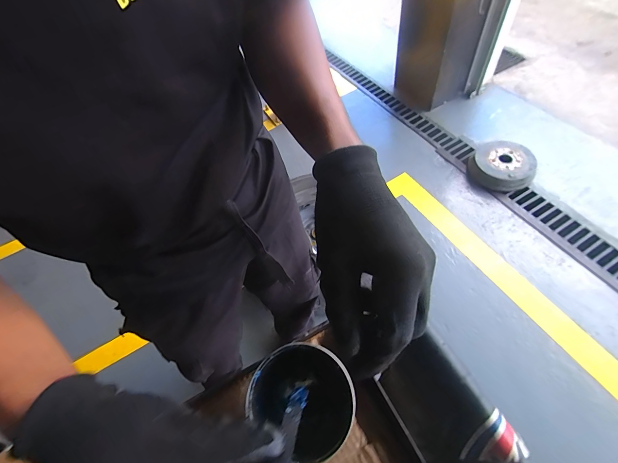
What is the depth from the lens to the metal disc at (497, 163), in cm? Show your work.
Opposite edges: (466, 167), (537, 166)
Real span across the line of sight ≈ 34.8 cm
Span in the image = √((537 - 466)² + (167 - 166)²) = 71 px
Focal length ≈ 300 px
Depth = focal length · real span / span in the image = 300 · 34.8 / 71 = 147.0 cm
